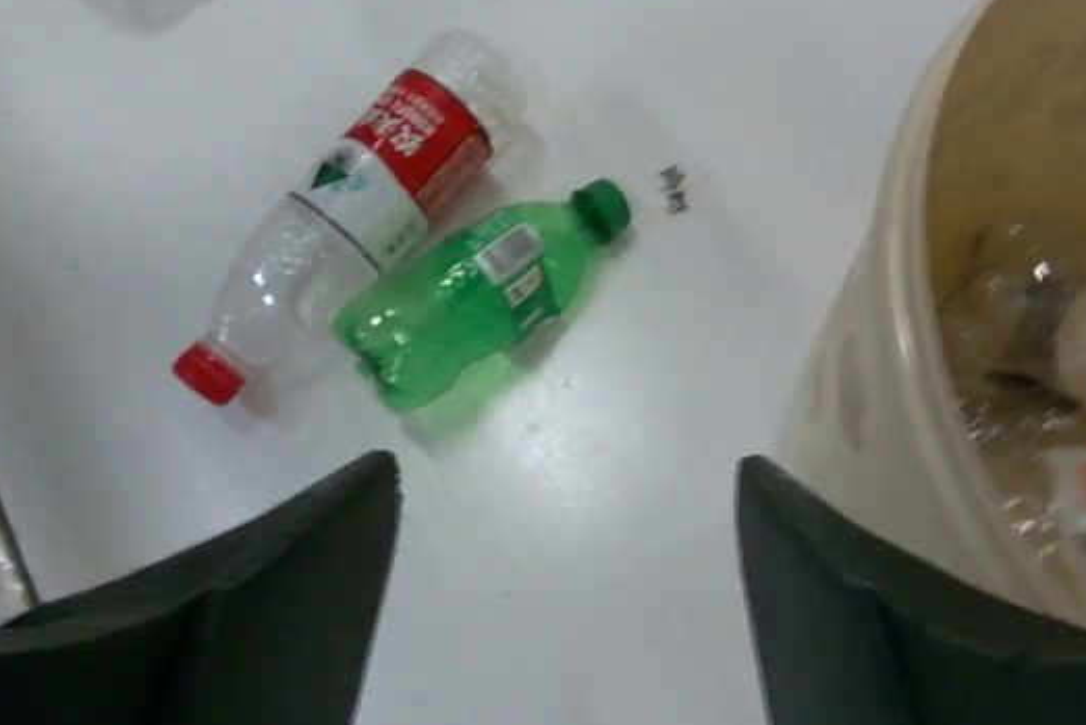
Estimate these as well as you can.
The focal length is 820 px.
[request] Find the depth of the green bottle at x=509, y=271.
[reply] ~14.8 in.
[request] How far off is the red-labelled bottle at x=391, y=177 from whoever took this picture?
[reply] ~15.4 in.
[request] What is the longest measurement of the green bottle at x=509, y=271?
[reply] ~6.1 in.
